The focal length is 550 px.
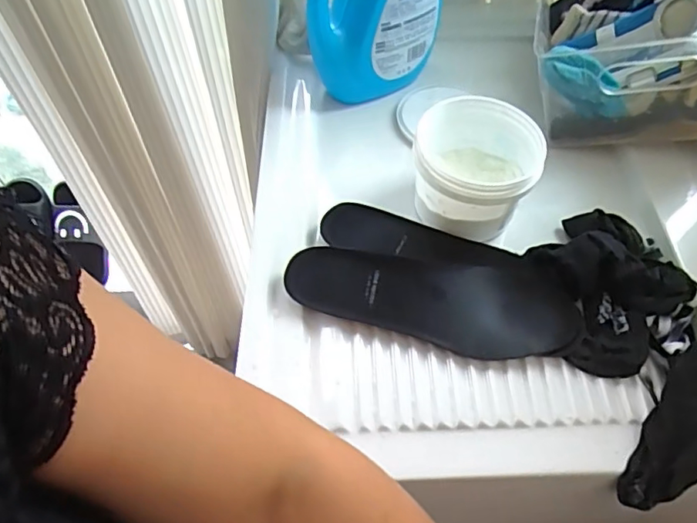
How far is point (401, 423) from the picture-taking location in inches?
18.34

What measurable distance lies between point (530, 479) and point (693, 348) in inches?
7.69

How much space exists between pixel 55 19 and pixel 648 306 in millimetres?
775

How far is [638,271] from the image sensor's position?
0.51m

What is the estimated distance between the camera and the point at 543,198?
73.5 cm

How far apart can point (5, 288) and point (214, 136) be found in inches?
28.37

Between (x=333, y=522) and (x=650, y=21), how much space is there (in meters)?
0.61

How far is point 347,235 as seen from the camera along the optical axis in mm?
562

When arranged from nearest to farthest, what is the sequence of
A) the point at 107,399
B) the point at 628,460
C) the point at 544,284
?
1. the point at 107,399
2. the point at 628,460
3. the point at 544,284

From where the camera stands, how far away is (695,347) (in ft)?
1.59

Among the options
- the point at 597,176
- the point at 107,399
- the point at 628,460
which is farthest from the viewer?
the point at 597,176

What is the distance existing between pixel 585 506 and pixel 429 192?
0.33m

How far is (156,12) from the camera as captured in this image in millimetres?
717

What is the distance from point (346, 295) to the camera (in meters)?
0.52

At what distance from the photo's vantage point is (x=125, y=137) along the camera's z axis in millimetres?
850

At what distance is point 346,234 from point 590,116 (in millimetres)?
318

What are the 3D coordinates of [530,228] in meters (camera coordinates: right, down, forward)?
(0.261, -0.047, 0.776)

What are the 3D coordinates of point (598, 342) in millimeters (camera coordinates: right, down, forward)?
(234, 76, 501)

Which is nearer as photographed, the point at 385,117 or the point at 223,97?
the point at 385,117

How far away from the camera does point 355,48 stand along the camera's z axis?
690 millimetres

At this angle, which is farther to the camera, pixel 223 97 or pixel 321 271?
pixel 223 97

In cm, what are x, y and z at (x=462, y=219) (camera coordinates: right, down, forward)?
(11.4, -4.2, 54.5)

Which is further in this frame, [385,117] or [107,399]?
[385,117]
